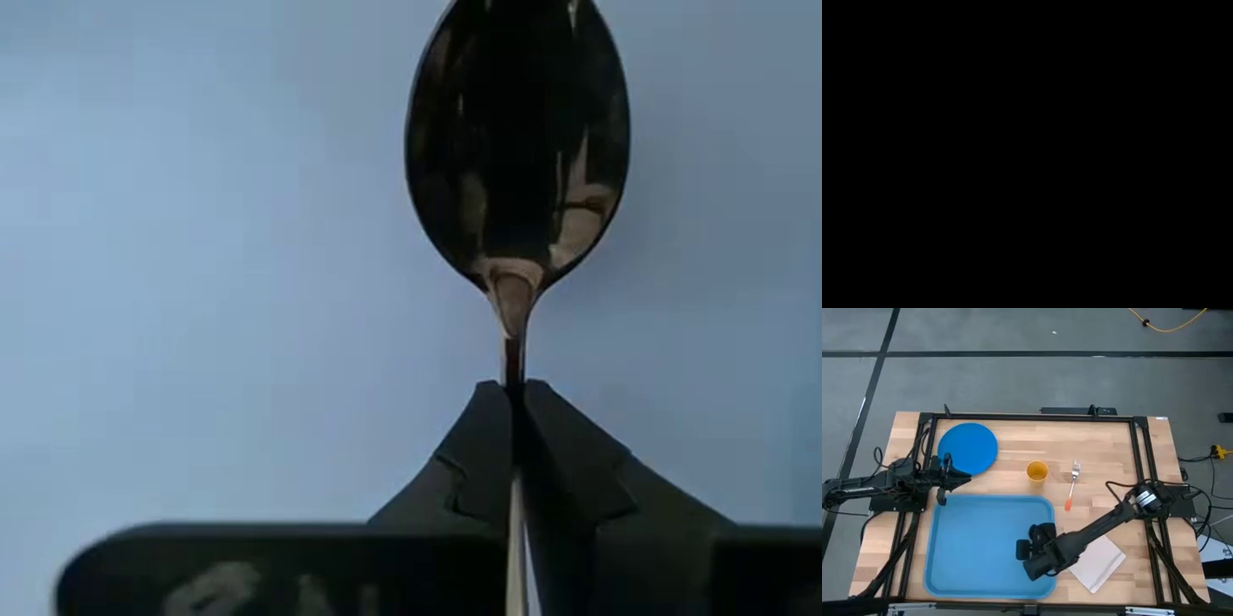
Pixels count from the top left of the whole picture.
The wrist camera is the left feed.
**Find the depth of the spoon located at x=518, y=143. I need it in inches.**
3.7

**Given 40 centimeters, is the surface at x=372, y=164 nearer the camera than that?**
Yep.

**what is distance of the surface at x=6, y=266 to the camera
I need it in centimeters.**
20.8

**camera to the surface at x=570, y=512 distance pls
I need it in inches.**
2.5

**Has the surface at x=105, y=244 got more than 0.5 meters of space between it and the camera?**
Nope.

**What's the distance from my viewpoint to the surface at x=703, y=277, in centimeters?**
10.9

